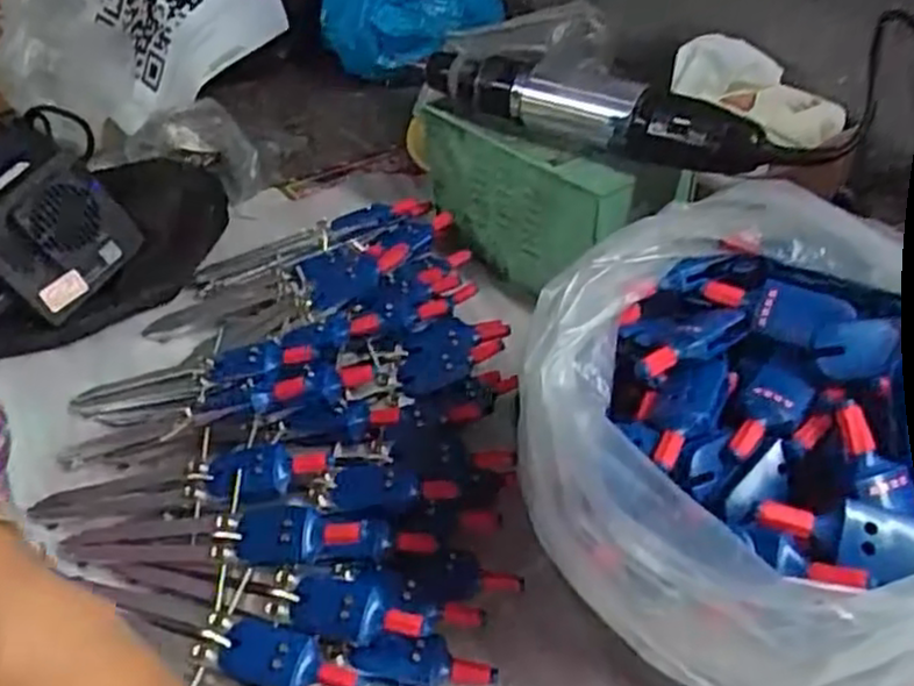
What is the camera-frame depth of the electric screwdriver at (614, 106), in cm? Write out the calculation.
Edge pixels: (427, 59), (828, 162)
Physical size across the view ≈ 23.7 cm
Size in pixels = √((828 - 427)² + (162 - 59)²) = 414 px
Focal length ≈ 830 px
Distance from the camera = focal length · physical size / size in pixels = 830 · 23.7 / 414 = 47.5 cm
